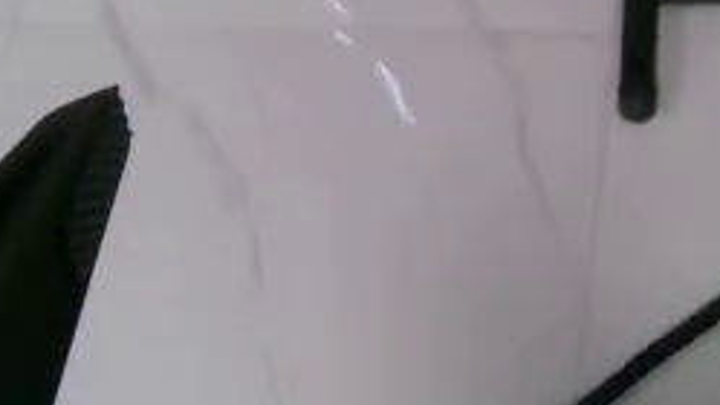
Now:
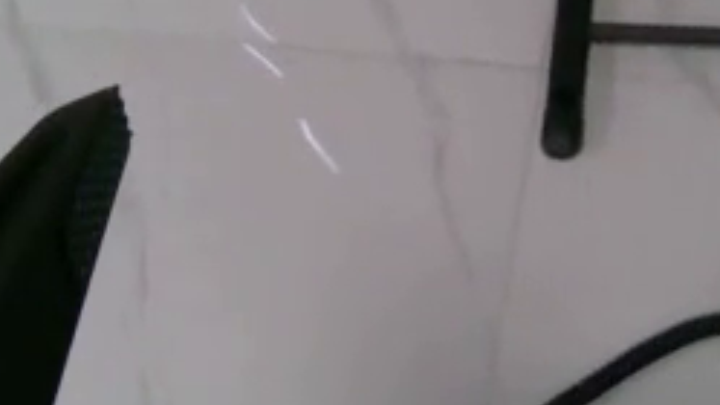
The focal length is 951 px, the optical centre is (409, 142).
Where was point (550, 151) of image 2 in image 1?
[627, 115]
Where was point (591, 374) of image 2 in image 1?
[678, 324]
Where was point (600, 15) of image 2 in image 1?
out of view
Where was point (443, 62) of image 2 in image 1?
[518, 35]
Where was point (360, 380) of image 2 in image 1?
[463, 340]
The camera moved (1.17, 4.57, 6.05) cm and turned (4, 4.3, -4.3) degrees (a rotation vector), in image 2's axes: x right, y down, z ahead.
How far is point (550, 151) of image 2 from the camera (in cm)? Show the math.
Match in image 1: (627, 115)
Lens distortion: small
Corrected for the turn = (627, 115) rotated by (-4, -4.3, 4.3) degrees = (552, 195)
Disparity in y = 195 − 151 = 44 px
Pixels from centre = 195 − 142 = 53 px
Depth = (focal length × move down − pixels from centre × move ahead) / disparity = (951 × 4.57 − 53 × 6.05) / 44 = (4346.07 − 320.65) / 44 = 4025.42 / 44 = 91.5 cm
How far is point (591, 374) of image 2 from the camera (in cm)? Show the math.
Match in image 1: (678, 324)
Lens distortion: small
Corrected for the turn = (678, 324) rotated by (-4, -4.3, 4.3) degrees = (589, 407)
Disparity in y = 407 − 374 = 33 px
Pixels from centre = 407 − 142 = 265 px
Depth = (focal length × move down − pixels from centre × move ahead) / disparity = (951 × 4.57 − 265 × 6.05) / 33 = (4346.07 − 1603.25) / 33 = 2742.82 / 33 = 83.1 cm
